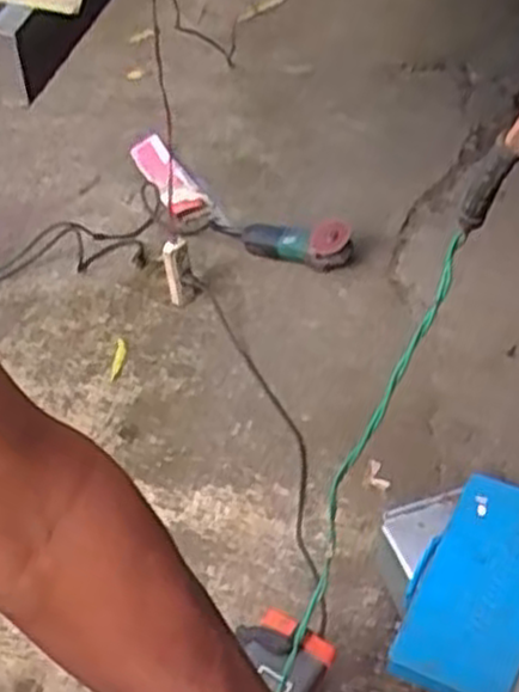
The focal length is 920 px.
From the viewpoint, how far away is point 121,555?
0.388 meters

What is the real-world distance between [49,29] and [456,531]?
80.6 centimetres

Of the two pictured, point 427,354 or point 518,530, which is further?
point 427,354

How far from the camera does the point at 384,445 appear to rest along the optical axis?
150.8cm

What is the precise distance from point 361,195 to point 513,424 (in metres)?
0.653

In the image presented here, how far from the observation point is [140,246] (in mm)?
1921

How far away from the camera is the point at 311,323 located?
170.9 centimetres

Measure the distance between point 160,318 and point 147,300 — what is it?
6.3cm

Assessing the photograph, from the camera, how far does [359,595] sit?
1.320 meters

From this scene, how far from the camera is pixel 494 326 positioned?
64.87 inches

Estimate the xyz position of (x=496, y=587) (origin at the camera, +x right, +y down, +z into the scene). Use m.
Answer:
(0.299, 0.305, 1.131)

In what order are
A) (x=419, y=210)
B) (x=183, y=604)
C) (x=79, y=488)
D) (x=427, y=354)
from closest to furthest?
(x=79, y=488)
(x=183, y=604)
(x=427, y=354)
(x=419, y=210)

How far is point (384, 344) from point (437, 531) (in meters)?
0.438

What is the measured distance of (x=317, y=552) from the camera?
137.9cm

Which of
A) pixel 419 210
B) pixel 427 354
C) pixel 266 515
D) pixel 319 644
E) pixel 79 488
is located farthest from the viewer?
pixel 419 210

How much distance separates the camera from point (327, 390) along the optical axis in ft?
5.241

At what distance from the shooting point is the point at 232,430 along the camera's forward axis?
61.17 inches

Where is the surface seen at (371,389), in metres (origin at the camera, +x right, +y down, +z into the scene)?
(0.187, 0.076, 1.544)

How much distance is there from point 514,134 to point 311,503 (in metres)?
0.897

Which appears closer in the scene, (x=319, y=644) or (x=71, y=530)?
(x=71, y=530)

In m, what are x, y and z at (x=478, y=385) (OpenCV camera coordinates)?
(0.374, 0.072, 1.578)

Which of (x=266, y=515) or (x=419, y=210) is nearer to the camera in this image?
(x=266, y=515)

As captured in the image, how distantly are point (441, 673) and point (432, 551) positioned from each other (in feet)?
0.556
